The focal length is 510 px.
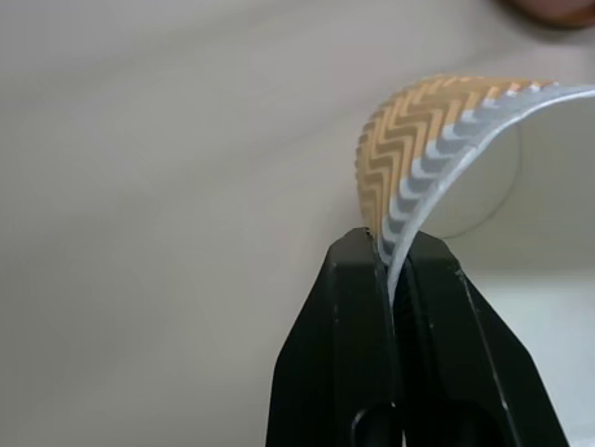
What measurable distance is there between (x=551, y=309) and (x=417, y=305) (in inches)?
2.34

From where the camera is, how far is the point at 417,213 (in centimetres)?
7.3

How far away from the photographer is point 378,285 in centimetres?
6.9

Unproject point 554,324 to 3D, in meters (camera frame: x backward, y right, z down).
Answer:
(-0.107, 0.055, 0.022)

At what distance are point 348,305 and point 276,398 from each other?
0.014 m

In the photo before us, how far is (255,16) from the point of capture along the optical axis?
206mm

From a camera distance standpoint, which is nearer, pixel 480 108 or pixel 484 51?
pixel 480 108

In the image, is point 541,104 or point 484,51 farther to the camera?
point 484,51

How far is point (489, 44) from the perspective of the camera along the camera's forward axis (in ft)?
0.741

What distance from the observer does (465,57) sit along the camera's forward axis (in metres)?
0.225

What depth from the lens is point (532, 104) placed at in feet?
0.233

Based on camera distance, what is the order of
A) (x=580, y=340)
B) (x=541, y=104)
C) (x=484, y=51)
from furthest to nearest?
(x=484, y=51) → (x=580, y=340) → (x=541, y=104)

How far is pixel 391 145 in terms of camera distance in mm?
90

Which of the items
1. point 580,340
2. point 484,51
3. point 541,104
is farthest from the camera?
point 484,51

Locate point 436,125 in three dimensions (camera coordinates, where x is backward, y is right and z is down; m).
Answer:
(-0.080, 0.023, -0.016)

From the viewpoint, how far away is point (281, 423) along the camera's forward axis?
0.201ft

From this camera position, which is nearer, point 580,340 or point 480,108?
point 480,108

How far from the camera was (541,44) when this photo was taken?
0.230 metres

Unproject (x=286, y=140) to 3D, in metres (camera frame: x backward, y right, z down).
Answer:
(-0.215, -0.004, -0.035)

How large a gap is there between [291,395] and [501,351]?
26 mm

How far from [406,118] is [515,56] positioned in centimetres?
17.0

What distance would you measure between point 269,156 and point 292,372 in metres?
0.159
